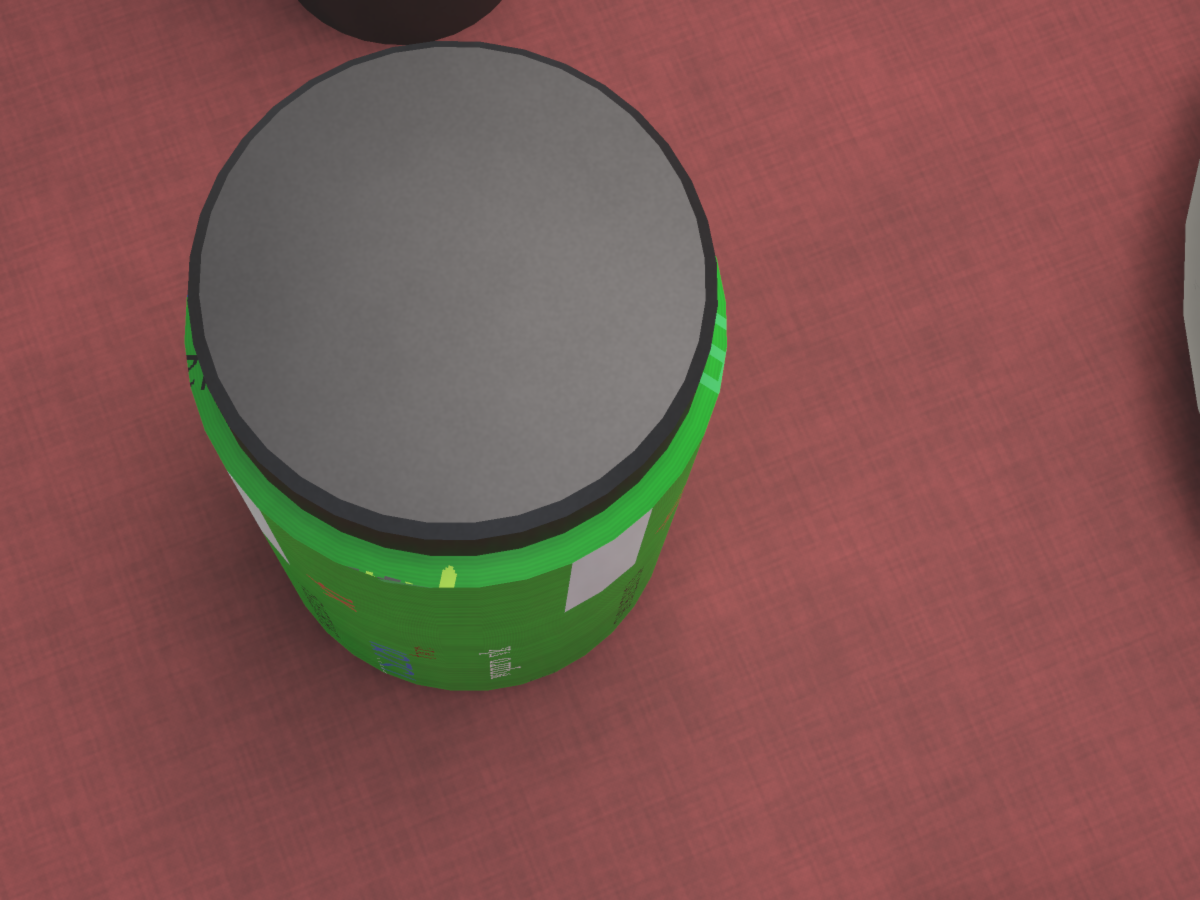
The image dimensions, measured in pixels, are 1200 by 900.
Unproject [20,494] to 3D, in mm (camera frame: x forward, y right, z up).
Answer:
(403, -123, -9)

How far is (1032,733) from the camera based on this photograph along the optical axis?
400mm

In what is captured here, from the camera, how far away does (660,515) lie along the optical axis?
30.6 centimetres

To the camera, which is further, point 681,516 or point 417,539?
point 681,516

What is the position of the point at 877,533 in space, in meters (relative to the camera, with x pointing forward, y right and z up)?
(0.410, 0.060, -0.018)

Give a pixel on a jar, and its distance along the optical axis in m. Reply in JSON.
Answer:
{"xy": [457, 354], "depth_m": 0.270}

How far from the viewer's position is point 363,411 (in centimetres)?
26.8

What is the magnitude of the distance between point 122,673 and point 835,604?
15.0 centimetres

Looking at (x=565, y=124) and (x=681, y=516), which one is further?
(x=681, y=516)

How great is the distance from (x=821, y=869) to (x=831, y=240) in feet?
0.452

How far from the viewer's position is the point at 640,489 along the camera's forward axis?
28.4 centimetres

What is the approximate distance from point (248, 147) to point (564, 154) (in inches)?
1.81

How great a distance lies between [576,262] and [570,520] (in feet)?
0.122

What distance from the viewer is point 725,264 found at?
1.391 ft

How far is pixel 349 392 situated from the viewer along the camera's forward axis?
0.268m

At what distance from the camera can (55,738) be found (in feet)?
1.281

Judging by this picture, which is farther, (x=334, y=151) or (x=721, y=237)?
(x=721, y=237)

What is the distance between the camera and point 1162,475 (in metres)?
0.416
